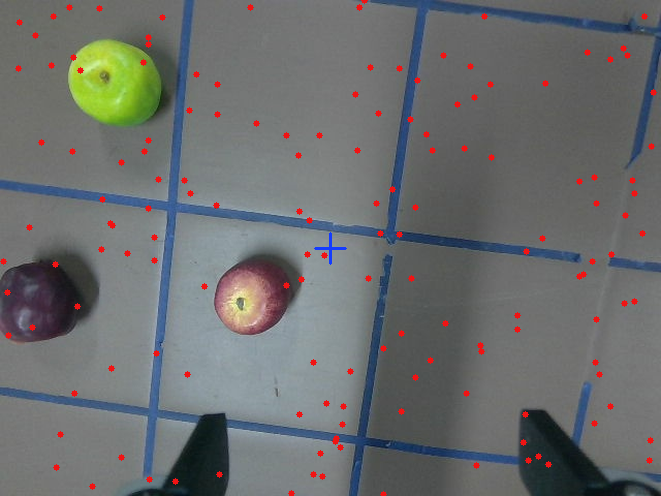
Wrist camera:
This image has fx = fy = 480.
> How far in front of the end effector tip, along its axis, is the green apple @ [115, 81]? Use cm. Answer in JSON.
{"estimate_cm": 30.2}
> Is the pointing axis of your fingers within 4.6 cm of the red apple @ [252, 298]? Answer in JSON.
{"estimate": false}
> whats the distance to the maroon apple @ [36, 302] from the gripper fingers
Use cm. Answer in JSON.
{"estimate_cm": 44.0}
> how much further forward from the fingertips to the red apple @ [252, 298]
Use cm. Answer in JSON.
{"estimate_cm": 30.8}
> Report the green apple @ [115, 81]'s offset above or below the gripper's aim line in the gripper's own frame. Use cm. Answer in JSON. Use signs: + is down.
{"down_cm": -18.0}
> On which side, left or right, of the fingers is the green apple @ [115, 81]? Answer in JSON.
{"estimate": "left"}
